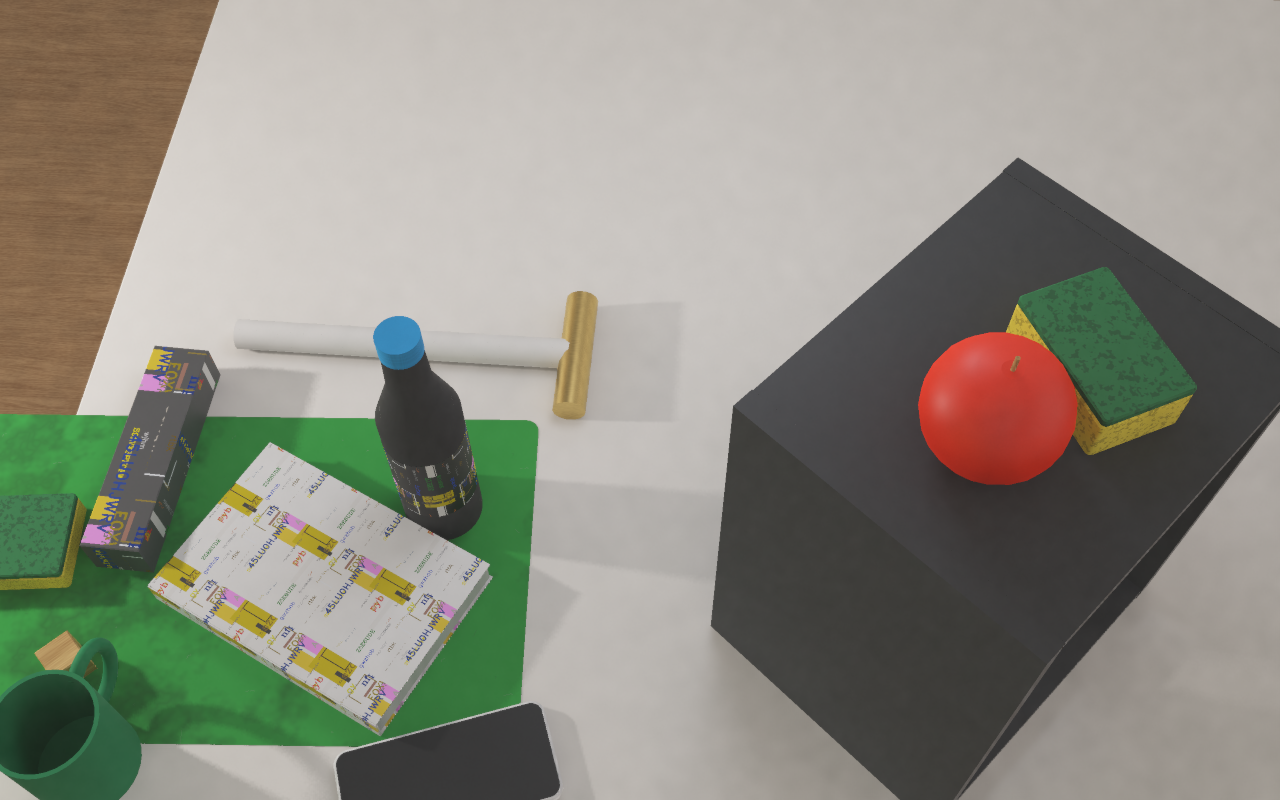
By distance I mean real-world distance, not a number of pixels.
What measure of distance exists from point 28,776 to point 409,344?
1.190ft

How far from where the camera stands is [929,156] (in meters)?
1.230

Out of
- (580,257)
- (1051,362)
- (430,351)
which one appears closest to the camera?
(1051,362)

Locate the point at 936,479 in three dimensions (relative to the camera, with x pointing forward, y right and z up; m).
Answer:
(0.701, 0.156, -0.042)

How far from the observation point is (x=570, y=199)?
47.41 inches

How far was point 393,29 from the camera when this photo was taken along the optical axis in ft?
4.341

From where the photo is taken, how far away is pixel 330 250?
117.4cm

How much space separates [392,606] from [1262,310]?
762 mm

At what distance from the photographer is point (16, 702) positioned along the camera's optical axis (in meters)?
0.882

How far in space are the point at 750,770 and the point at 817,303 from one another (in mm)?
409

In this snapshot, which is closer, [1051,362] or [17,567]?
[1051,362]

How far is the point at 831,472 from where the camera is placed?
0.703m

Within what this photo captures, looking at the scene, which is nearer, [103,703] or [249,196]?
[103,703]

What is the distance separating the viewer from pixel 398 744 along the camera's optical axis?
3.048 feet

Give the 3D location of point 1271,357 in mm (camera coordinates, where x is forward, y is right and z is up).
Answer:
(741, 351, 24)

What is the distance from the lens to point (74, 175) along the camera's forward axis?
7.359 feet

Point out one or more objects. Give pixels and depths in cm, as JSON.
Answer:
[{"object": "sponge", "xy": [1106, 358], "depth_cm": 69.8}, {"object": "bottle", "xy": [424, 435], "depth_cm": 89.9}]

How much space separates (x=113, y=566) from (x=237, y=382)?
181 millimetres
